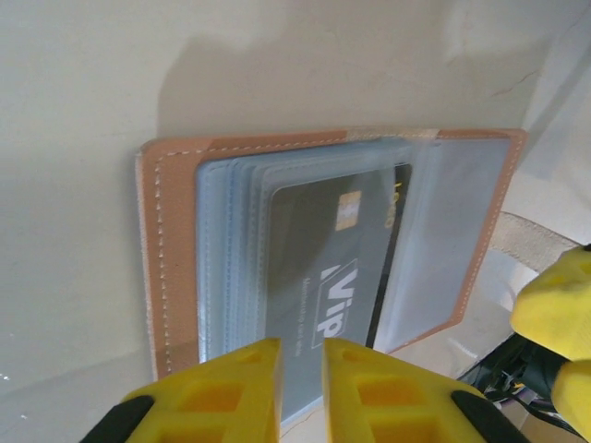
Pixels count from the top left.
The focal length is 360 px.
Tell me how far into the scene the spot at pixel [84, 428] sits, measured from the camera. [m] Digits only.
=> 0.095
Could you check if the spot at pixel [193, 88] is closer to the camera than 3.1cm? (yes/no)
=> no
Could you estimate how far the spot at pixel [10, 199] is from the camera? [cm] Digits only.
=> 6.6
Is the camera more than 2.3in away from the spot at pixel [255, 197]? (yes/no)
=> yes
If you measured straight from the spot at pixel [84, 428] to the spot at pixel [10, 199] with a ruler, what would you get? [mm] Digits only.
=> 66
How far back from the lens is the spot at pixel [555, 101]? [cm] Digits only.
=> 19.6
